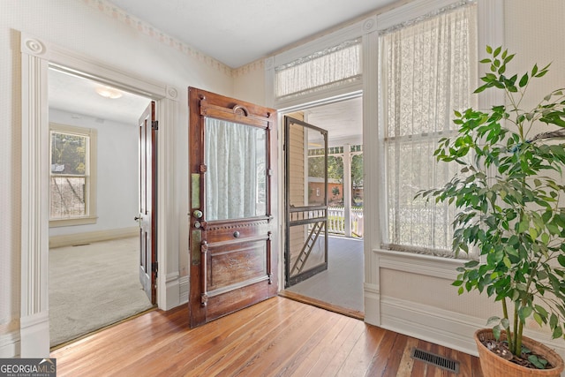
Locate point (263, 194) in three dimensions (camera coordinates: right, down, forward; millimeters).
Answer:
(-225, 73, 2973)

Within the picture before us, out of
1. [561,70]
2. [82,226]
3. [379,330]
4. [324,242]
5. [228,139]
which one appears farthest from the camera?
[82,226]

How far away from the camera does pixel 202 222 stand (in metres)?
2.39

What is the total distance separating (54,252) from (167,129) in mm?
4367

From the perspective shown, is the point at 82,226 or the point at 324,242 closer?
the point at 324,242

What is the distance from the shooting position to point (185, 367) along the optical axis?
1791 millimetres

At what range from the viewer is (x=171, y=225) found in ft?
8.93

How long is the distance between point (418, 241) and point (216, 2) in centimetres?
277

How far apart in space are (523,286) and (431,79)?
164 cm

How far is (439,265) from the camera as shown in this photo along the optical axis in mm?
2049

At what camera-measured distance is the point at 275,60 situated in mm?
3037

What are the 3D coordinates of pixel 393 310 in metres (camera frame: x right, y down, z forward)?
(1.00, 1.10, 2.26)

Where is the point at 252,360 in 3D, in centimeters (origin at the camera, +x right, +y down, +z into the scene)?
(-22, 128, 187)

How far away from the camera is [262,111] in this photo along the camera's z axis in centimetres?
291

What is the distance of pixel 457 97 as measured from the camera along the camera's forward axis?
1993 mm

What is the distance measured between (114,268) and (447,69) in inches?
198

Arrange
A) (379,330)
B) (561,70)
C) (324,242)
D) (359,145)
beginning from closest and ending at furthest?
(561,70) → (379,330) → (324,242) → (359,145)

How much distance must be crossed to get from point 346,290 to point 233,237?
168 cm

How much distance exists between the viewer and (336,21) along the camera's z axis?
2.53 meters

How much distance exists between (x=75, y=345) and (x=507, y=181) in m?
3.23

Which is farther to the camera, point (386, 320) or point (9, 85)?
point (386, 320)

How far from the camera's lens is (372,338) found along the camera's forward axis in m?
2.13
